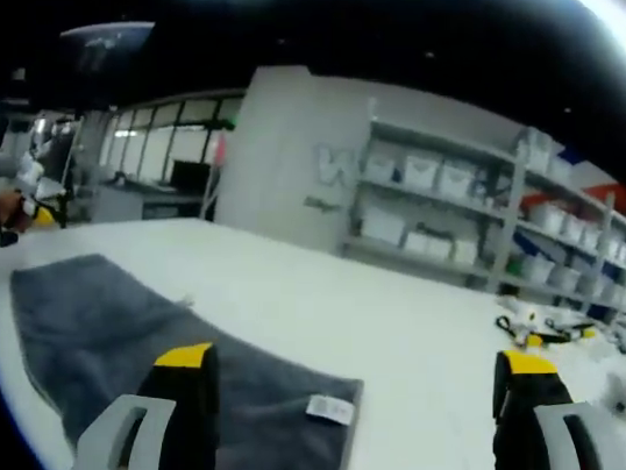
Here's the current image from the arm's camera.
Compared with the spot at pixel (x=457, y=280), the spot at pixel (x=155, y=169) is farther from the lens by 1.77 m.
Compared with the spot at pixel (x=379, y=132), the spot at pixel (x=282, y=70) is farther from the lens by 0.53 m.
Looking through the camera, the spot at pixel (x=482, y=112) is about 2.22 m away.
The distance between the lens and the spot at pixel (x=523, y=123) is 2.00 m.
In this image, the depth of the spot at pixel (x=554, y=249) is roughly 2.03 m.
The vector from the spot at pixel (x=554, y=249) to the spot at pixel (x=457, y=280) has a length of 1.57 m.
